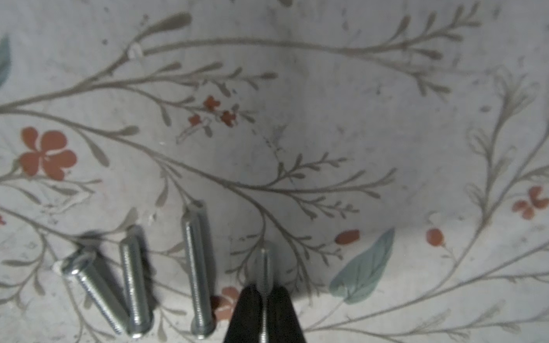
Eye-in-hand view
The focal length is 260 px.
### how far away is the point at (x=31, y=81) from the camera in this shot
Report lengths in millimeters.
Approx. 66 millimeters

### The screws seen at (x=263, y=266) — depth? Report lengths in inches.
Approx. 3.7 inches

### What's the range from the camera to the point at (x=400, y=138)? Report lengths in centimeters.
Approx. 8.0 centimeters

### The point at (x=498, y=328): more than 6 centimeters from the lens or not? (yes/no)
Yes

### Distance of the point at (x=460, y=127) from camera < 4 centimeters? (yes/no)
No

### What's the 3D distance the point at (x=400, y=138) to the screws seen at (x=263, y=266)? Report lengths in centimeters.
Approx. 6.0 centimeters

